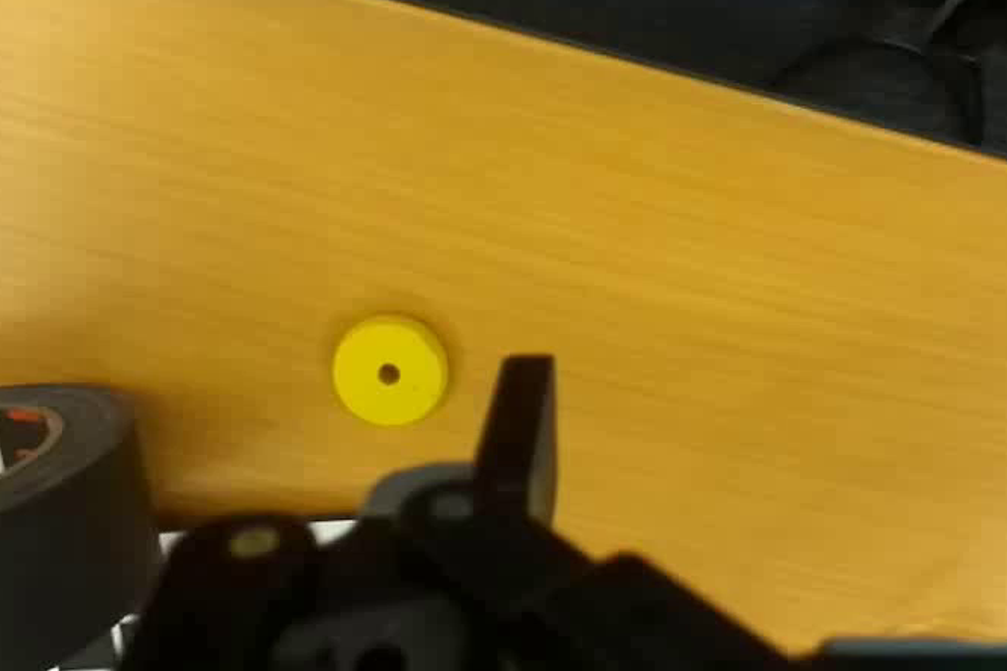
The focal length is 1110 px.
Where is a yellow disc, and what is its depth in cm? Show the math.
Pixel: (390, 360)
Endpoints: (333, 370), (448, 370)
Span in pixels = 448 - 333 = 115 px
Real span ≈ 3.8 cm
Distance from the camera = focal length * real span / span in pixels = 1110 * 3.8 / 115 = 36.7 cm
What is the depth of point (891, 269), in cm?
36.3
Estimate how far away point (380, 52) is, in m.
0.345
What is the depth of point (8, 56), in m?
0.345
